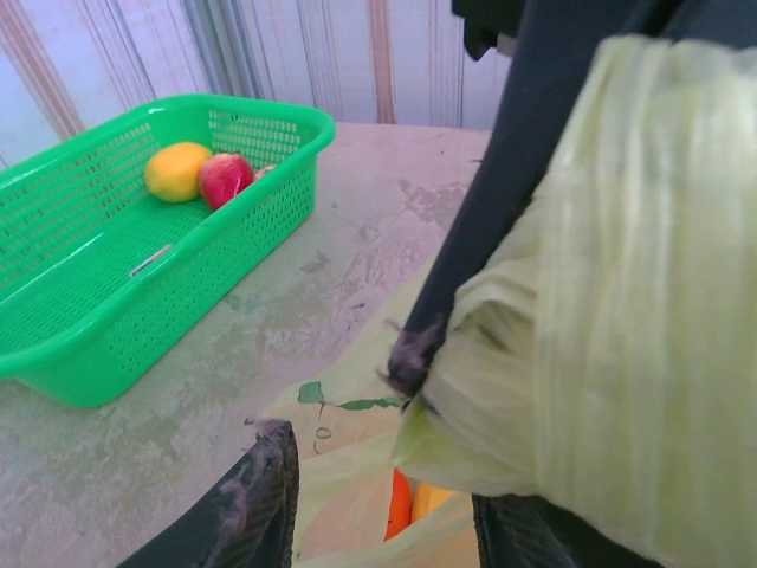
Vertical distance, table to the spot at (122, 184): 3.9cm
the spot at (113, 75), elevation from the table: 12.2cm
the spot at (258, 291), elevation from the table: 0.0cm
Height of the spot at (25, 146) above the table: 10.1cm
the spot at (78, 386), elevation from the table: 4.1cm
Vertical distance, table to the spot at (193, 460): 0.0cm
